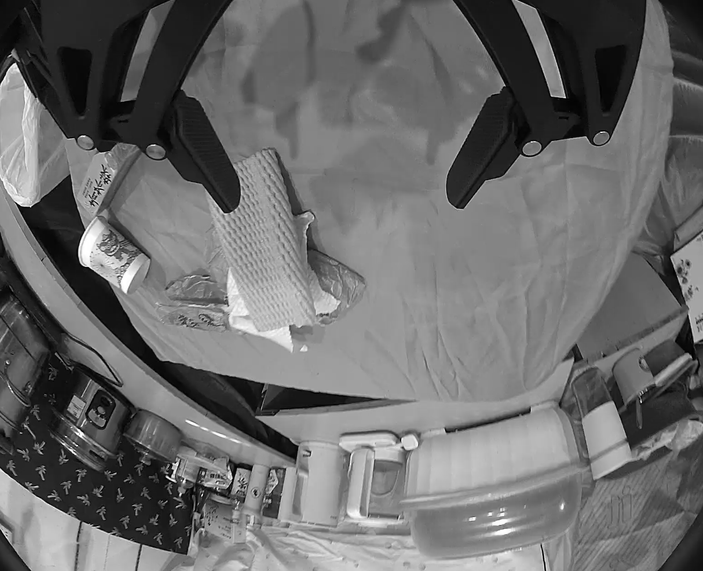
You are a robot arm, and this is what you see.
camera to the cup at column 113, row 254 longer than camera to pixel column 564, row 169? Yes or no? Yes.
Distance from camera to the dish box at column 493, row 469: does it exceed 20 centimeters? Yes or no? Yes.
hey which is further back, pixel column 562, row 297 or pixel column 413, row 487 Pixel column 413, row 487.
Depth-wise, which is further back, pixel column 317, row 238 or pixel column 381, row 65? Pixel column 317, row 238.
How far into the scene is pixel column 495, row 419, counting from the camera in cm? 50.6 centimeters.
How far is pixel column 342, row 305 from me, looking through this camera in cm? 25.5 centimeters.
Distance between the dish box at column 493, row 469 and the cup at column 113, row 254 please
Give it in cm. 67.7 centimeters.
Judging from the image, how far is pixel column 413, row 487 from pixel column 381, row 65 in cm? 64.7 centimeters.
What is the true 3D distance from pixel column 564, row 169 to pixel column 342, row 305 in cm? 23.0 centimeters.
